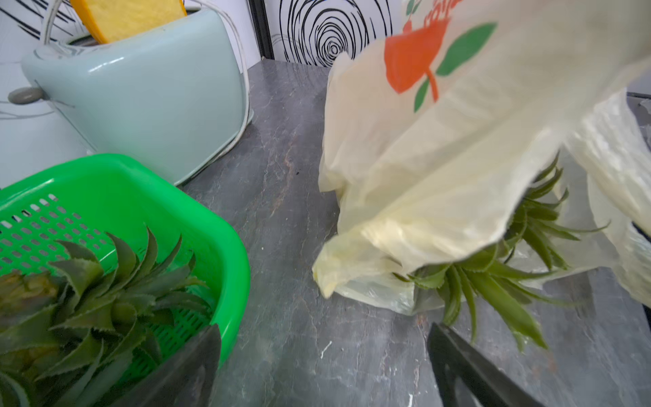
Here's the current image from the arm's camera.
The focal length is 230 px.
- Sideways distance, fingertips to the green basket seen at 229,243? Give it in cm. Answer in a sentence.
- Seen from the wrist camera, the green basket seen at 229,243 is offset from the fingertips by 6.7 cm left.
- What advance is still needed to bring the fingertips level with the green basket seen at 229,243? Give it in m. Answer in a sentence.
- Measured along the approach axis, the fingertips are short of the green basket seen at 229,243 by 0.071 m.
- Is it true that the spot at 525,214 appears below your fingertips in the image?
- No.
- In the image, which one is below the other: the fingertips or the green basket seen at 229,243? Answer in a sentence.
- In the image, the fingertips are below the green basket seen at 229,243.
